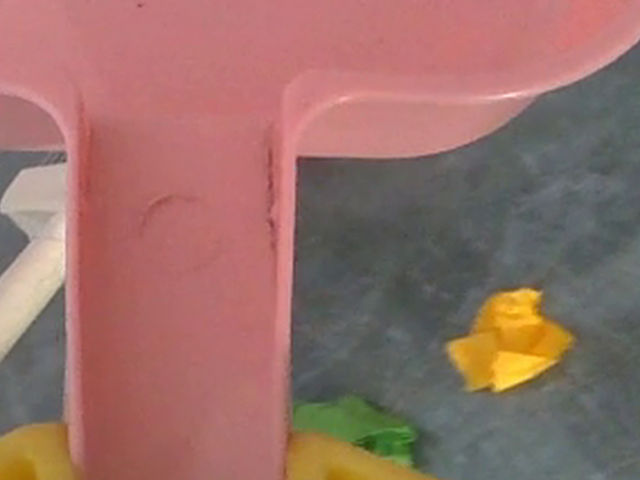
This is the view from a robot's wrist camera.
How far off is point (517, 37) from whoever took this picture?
5.5 inches
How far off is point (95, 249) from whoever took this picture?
3.7 inches
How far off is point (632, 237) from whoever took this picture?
16.3 inches
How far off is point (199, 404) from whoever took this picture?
3.7 inches
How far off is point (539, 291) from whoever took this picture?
16.7 inches
